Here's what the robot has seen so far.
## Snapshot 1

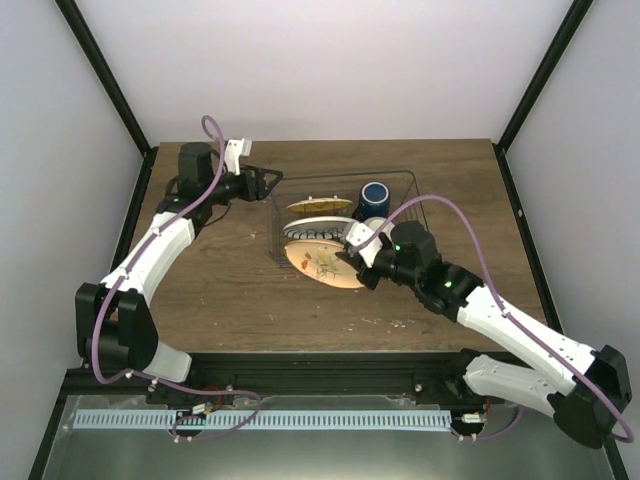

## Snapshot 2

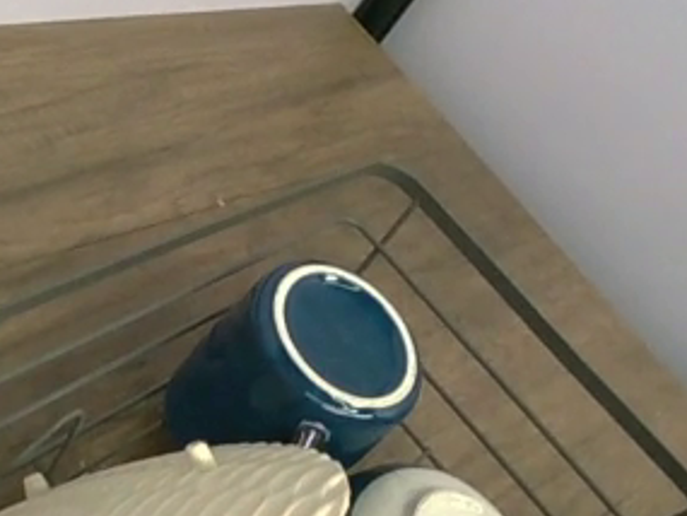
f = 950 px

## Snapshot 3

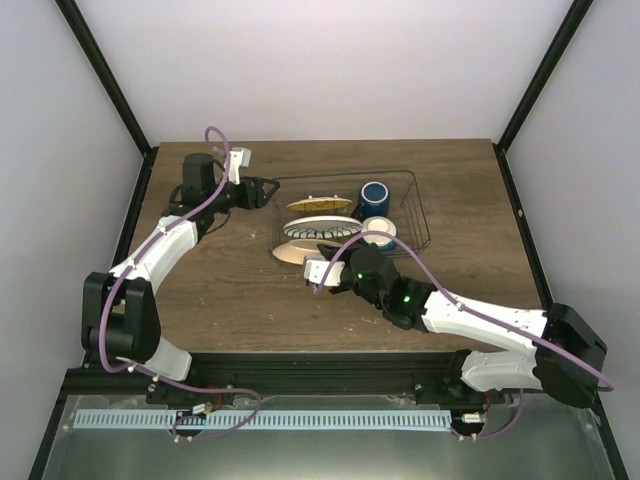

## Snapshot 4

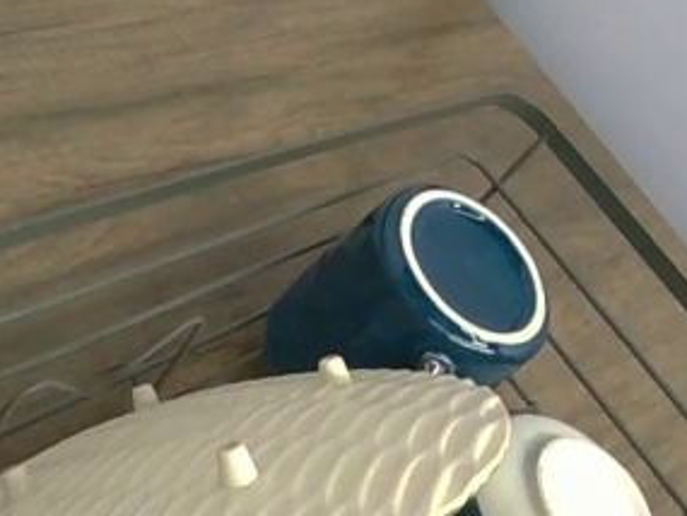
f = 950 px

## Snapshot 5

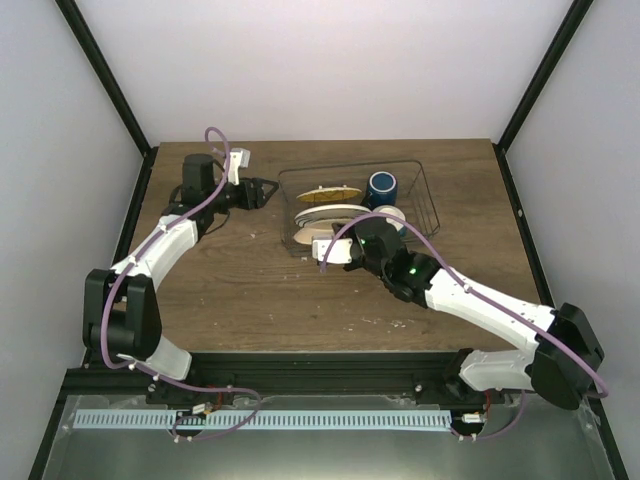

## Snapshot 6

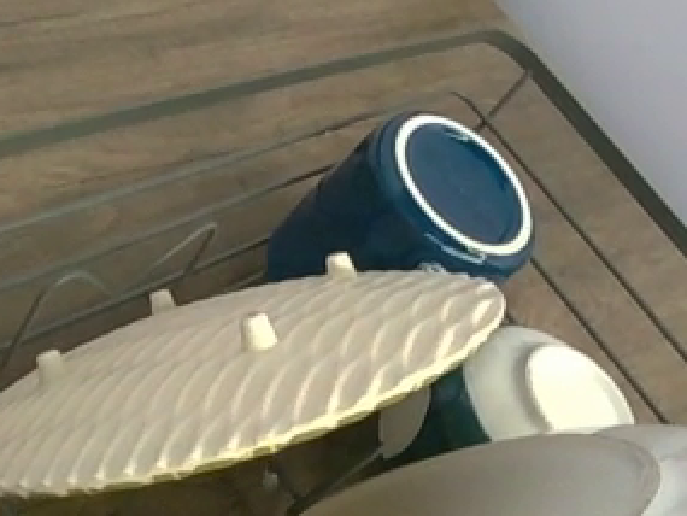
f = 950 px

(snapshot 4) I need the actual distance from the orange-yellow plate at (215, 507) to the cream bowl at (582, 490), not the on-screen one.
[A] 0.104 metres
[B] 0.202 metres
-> [B]
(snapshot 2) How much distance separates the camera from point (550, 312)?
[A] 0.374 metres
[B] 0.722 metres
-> [B]
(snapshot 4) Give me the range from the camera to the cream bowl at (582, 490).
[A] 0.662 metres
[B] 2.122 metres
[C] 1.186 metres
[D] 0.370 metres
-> [D]
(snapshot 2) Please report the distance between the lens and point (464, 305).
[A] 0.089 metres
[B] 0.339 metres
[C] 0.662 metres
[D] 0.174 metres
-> [C]
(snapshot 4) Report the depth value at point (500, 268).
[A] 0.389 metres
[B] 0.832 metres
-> [A]
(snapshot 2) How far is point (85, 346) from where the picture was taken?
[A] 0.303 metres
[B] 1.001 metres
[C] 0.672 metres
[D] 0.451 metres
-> [D]
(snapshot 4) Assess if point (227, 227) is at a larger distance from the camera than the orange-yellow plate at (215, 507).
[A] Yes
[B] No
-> [A]
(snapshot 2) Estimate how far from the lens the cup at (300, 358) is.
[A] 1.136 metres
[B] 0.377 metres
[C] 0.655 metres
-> [B]
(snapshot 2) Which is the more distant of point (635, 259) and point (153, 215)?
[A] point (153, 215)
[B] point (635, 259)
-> [B]
